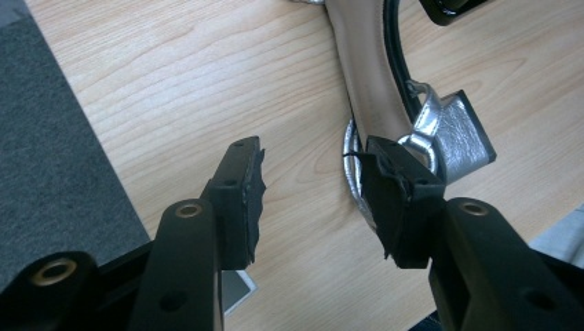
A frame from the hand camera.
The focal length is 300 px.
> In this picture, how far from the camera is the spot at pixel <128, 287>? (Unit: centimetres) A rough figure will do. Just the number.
7
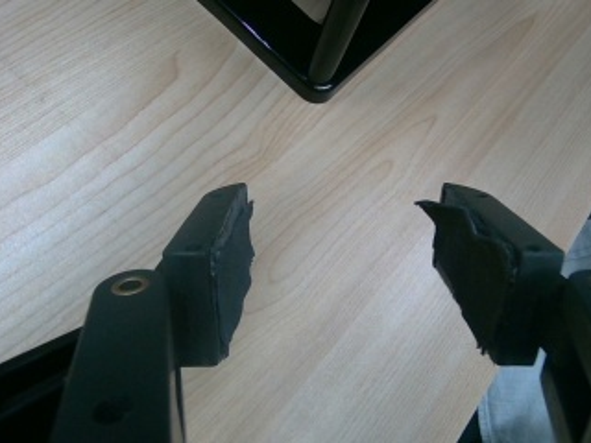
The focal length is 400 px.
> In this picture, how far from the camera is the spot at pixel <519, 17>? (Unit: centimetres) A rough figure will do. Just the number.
30
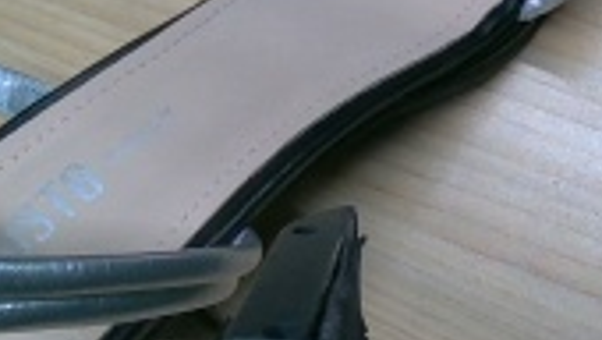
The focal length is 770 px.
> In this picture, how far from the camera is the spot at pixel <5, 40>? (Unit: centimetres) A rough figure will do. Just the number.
23
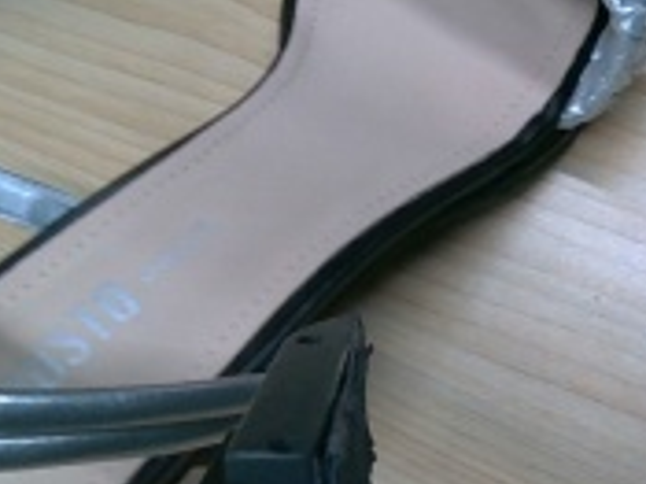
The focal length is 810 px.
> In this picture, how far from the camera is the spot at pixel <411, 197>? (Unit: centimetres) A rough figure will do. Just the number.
16
